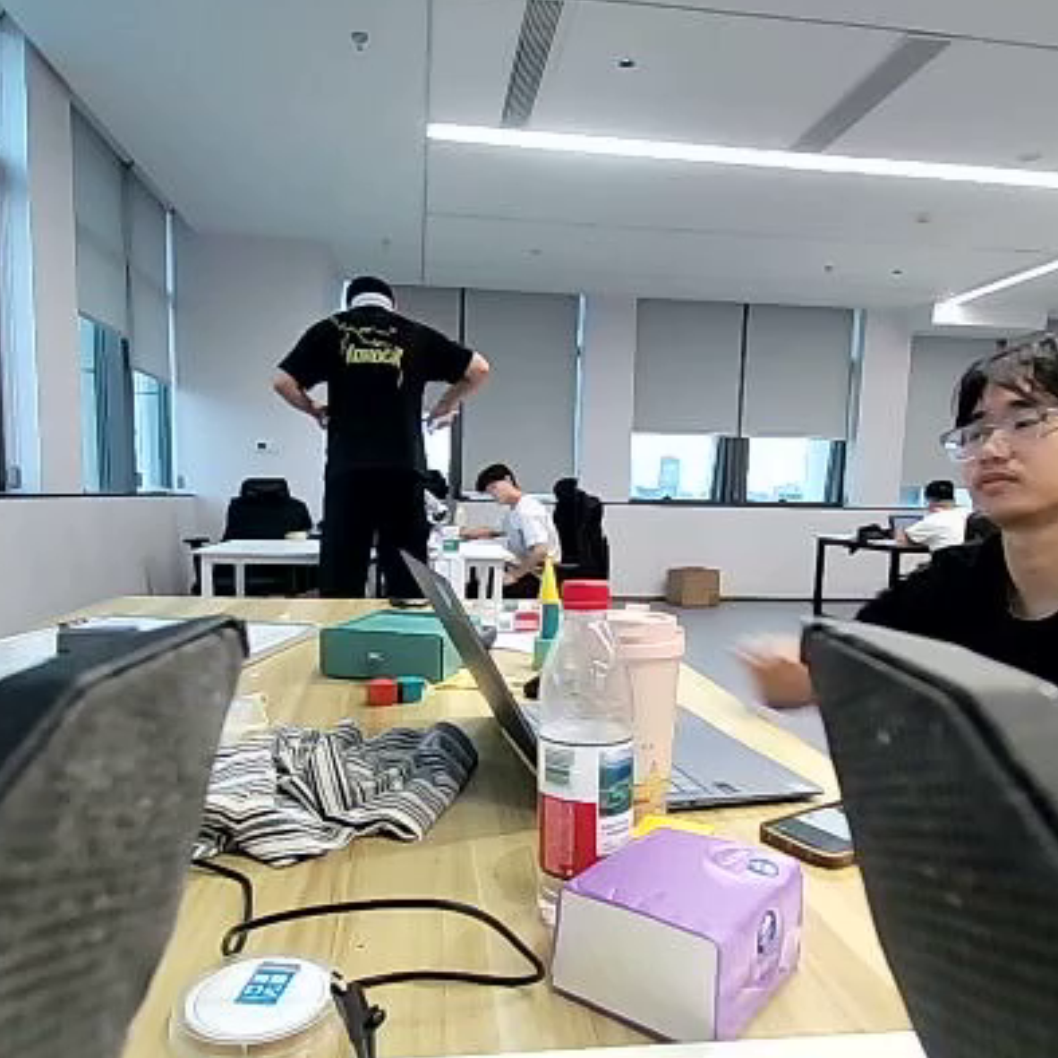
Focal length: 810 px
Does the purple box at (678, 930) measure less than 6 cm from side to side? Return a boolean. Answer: False
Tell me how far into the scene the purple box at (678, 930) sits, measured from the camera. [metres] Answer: ~0.383 m
